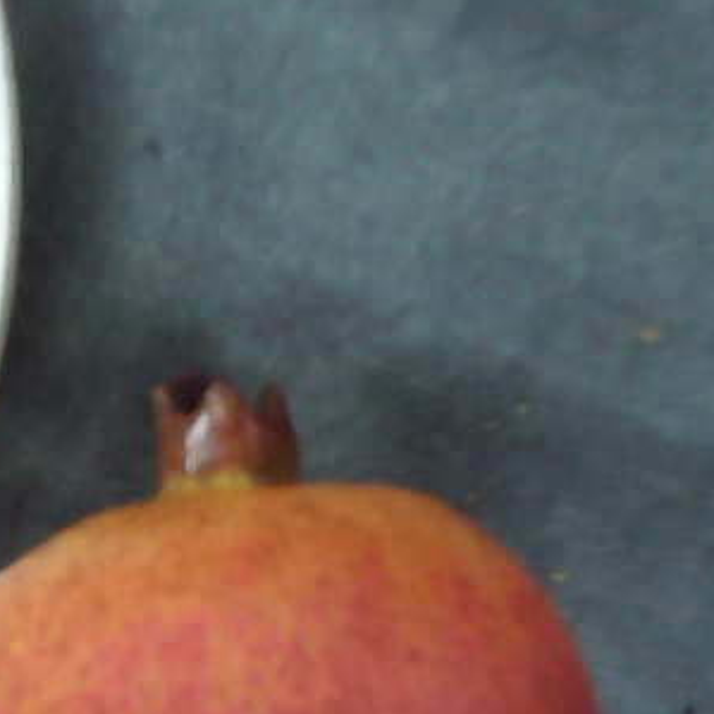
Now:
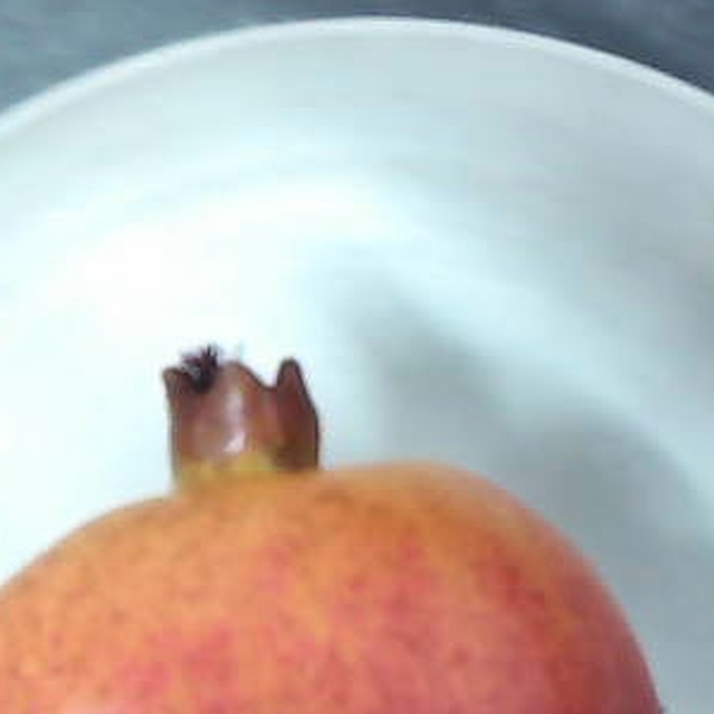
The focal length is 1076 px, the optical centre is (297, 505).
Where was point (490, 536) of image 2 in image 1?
moved
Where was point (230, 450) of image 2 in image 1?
moved
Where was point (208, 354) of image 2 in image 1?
moved
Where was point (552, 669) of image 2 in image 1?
moved
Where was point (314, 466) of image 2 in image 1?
moved
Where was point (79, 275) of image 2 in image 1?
out of view
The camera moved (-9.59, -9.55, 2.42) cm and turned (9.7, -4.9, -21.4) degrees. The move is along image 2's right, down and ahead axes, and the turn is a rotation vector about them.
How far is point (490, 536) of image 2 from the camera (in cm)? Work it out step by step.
In image 1: it moved, so can't triangulate
Depth by eye ≈ 10.0 cm
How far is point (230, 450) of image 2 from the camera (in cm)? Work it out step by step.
In image 1: it moved, so can't triangulate
Depth by eye ≈ 10.8 cm
